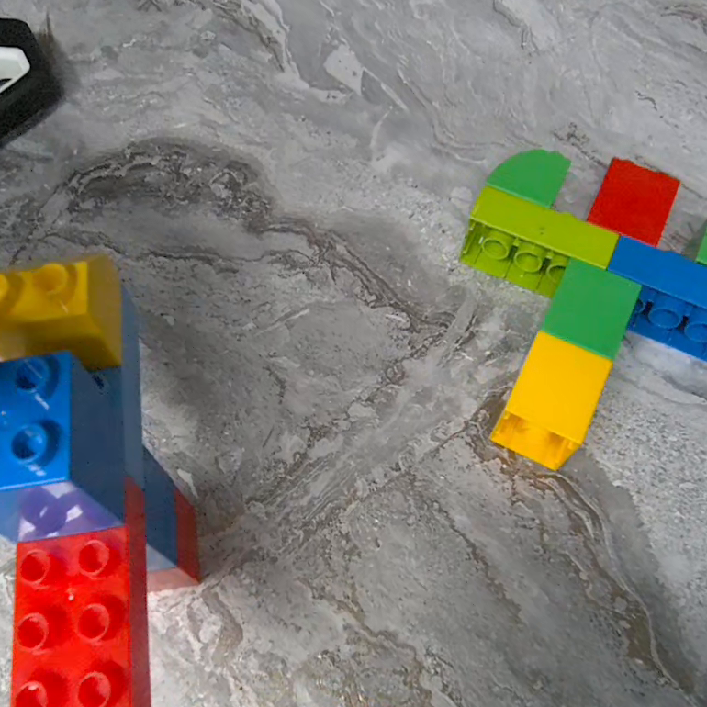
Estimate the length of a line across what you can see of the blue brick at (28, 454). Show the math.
Real size ≈ 4.5 cm
Opposite edges: (26, 359), (30, 540)
Size in the image = √((30 − 26)² + (540 − 359)²) = 181 px
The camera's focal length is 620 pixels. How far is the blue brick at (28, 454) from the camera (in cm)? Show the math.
Distance = focal length × real size / size in the image = 620 × 4.5 / 181 = 15.4 cm
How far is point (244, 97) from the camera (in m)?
0.36
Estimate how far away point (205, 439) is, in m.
0.29
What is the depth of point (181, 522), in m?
0.24
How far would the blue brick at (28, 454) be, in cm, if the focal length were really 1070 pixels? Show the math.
Distance = focal length × real size / size in the image = 1070 × 4.5 / 181 = 26.6 cm
